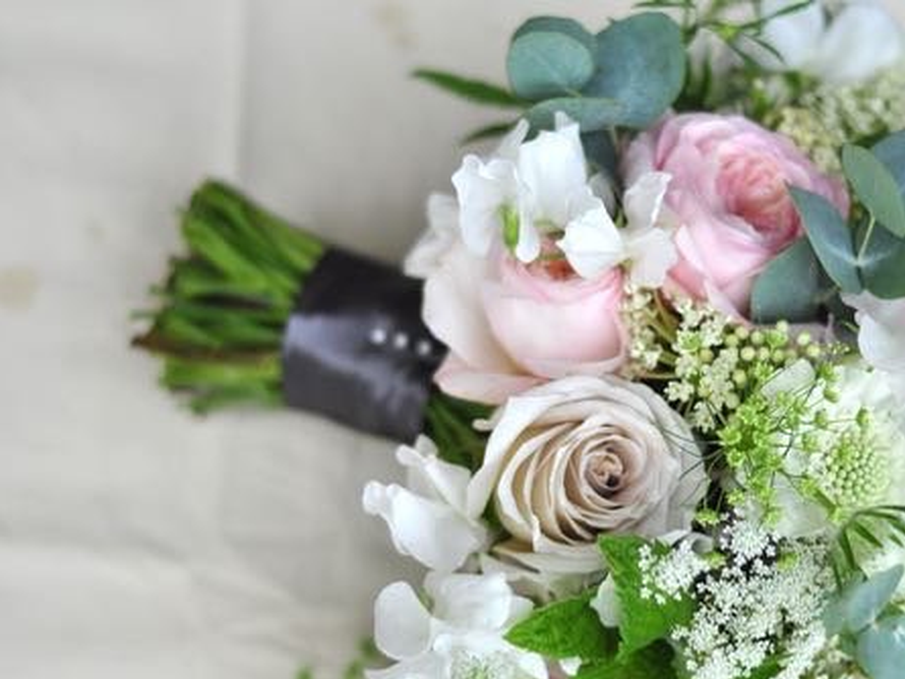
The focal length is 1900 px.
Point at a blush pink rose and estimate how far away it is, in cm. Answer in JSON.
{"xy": [729, 200], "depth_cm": 54.6}
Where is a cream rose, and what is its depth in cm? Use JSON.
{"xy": [586, 470], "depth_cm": 52.0}
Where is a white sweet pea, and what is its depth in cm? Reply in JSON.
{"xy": [525, 192], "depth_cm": 51.9}
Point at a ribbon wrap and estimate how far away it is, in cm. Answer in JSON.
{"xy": [360, 348], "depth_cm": 63.6}
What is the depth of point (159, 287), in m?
0.65
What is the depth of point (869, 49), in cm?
60.2
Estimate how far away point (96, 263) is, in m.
0.67
